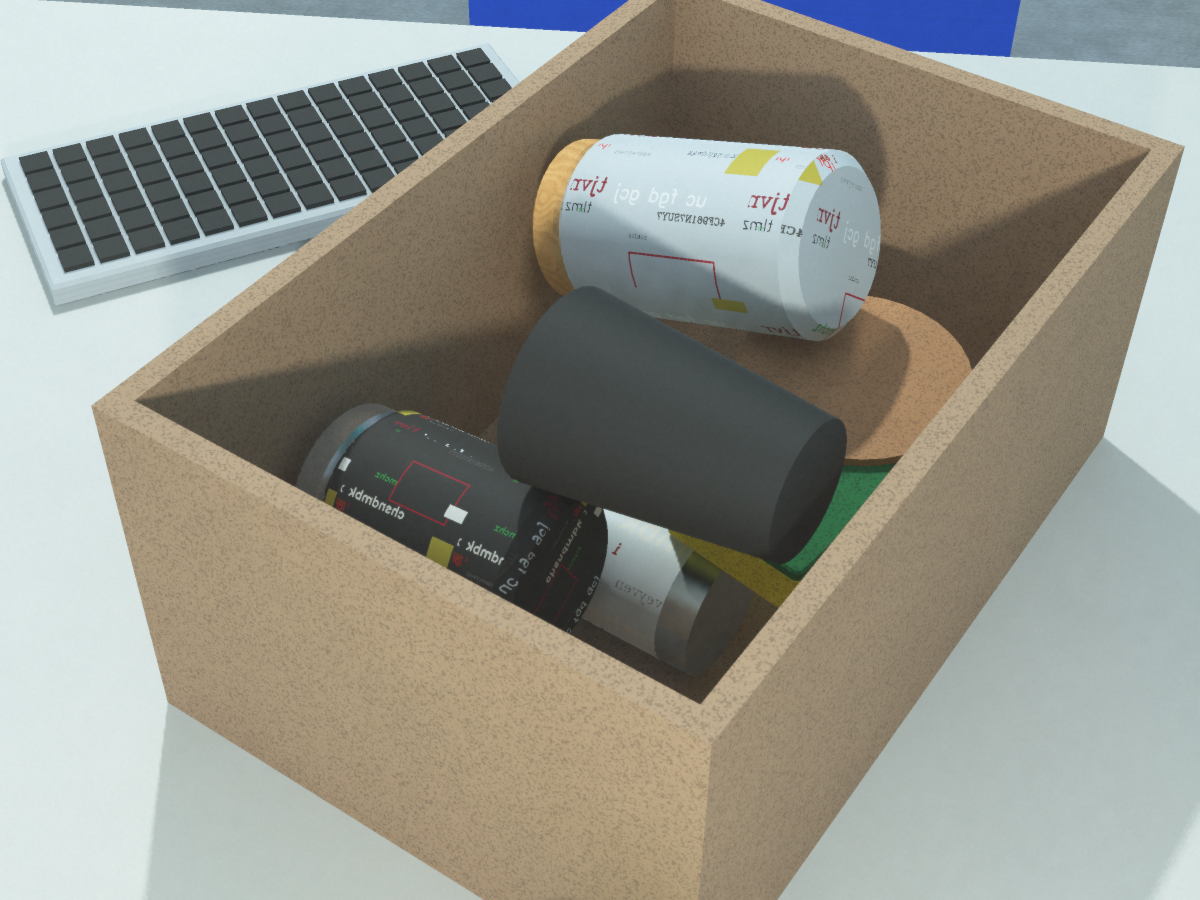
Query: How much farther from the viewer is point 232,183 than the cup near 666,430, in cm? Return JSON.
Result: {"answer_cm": 37.3}
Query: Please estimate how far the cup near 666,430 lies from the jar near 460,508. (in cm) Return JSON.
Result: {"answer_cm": 10.4}
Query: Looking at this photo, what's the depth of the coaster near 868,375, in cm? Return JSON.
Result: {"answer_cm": 75.4}
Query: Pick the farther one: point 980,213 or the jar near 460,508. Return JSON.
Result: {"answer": "point 980,213"}
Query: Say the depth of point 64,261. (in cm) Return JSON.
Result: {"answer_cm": 94.2}
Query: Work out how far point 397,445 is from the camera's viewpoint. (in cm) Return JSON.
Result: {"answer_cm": 71.1}
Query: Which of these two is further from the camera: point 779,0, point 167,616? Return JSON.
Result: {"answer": "point 779,0"}
